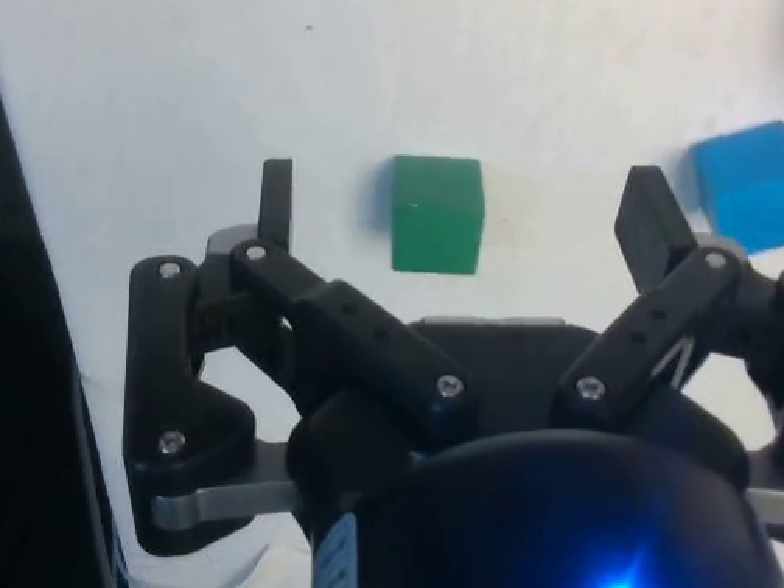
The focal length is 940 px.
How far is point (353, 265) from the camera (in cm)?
61.6
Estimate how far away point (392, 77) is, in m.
0.523
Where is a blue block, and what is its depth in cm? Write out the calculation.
Pixel: (752, 170)
Endpoints: (741, 131), (769, 248)
Size in pixels = √((769 - 741)² + (248 - 131)²) = 120 px
Physical size ≈ 6.6 cm
Depth = focal length × physical size / size in pixels = 940 × 6.6 / 120 = 51.7 cm
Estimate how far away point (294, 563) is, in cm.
85.3
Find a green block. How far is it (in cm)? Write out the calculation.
Pixel: (437, 215)
Endpoints: (438, 157), (438, 271)
Size in pixels = 271 - 157 = 114 px
Physical size ≈ 6.6 cm
Depth = focal length × physical size / size in pixels = 940 × 6.6 / 114 = 54.4 cm
